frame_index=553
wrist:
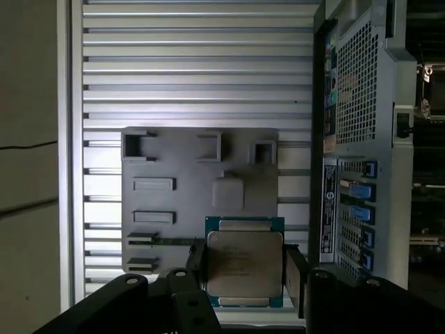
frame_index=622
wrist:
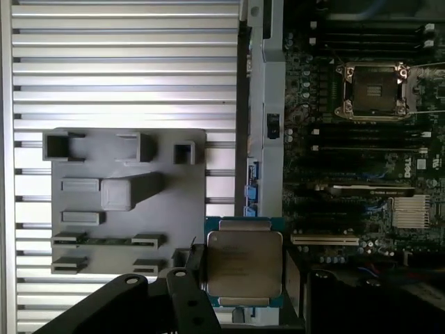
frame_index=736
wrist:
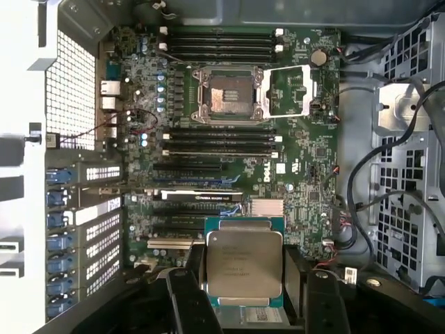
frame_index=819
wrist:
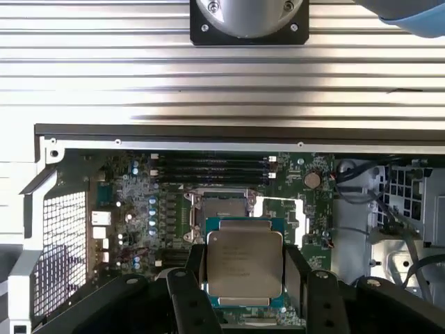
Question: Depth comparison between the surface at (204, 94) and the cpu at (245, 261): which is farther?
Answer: The surface at (204, 94)

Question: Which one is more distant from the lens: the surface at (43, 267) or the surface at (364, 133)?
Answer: The surface at (43, 267)

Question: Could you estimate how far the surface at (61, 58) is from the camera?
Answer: 0.204 meters

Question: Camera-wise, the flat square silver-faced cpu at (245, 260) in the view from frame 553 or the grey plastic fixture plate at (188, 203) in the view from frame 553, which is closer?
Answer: The flat square silver-faced cpu

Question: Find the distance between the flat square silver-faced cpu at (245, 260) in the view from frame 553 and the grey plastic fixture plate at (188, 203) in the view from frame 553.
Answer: 0.236 meters

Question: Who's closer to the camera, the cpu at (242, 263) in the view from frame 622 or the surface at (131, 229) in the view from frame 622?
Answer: The cpu at (242, 263) in the view from frame 622

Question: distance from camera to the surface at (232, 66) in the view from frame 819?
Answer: 0.203 meters

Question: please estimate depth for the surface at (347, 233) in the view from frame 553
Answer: 0.330 meters

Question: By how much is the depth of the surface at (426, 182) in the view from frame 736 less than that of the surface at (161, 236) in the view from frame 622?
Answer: 0.101 meters

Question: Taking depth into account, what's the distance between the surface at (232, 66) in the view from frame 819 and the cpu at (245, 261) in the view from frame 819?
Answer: 0.137 meters

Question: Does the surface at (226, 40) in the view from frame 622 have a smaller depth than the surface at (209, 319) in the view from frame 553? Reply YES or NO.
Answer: NO

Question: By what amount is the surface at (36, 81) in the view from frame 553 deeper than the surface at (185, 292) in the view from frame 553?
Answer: 1.114 meters

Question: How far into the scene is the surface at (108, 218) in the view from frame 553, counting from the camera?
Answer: 0.394 meters

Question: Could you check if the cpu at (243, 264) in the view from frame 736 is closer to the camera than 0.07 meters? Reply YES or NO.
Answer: NO

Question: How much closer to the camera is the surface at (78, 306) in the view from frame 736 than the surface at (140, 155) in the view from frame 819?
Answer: 0.272 meters

